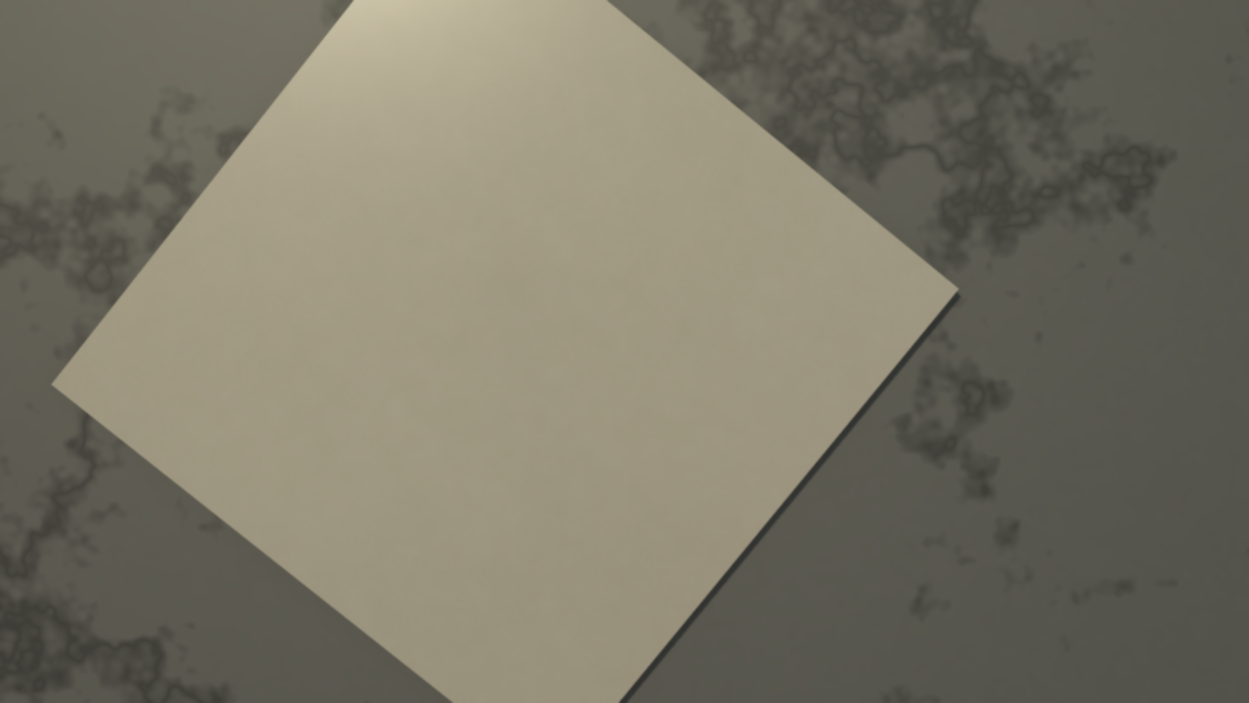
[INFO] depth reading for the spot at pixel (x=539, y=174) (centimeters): 27.0
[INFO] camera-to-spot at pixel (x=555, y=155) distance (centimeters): 27.0
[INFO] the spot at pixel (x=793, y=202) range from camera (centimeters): 27.1
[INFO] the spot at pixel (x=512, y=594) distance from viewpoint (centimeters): 27.5
